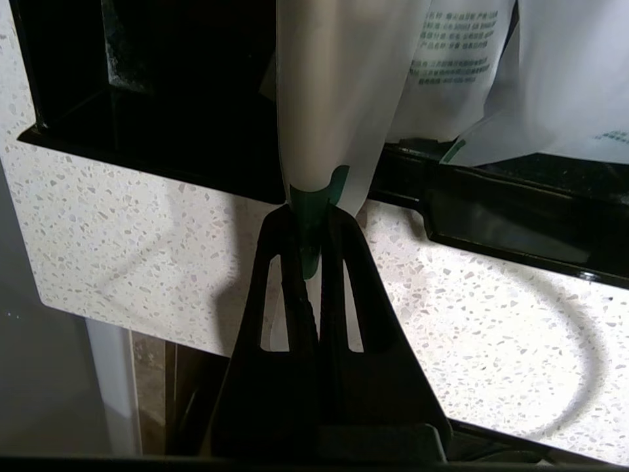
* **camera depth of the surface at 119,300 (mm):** 255
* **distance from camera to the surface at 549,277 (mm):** 206
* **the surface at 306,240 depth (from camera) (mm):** 123
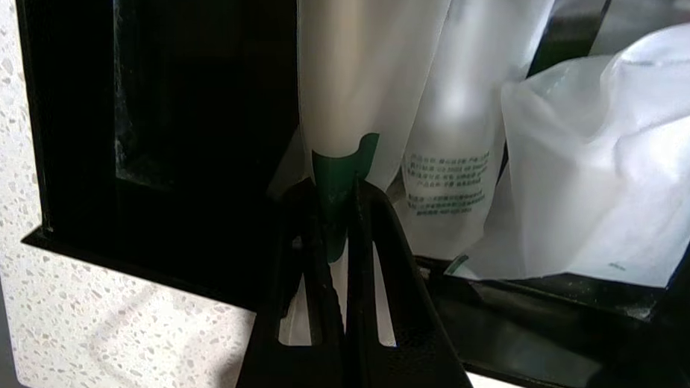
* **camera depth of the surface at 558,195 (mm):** 115
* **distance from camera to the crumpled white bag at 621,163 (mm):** 104
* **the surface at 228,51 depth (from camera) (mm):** 157
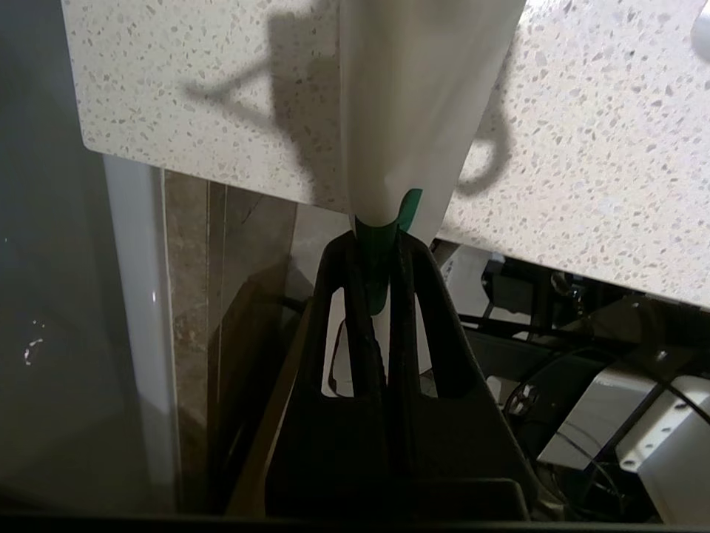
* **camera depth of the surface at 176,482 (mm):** 1011
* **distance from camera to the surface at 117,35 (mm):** 268
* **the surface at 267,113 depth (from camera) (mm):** 280
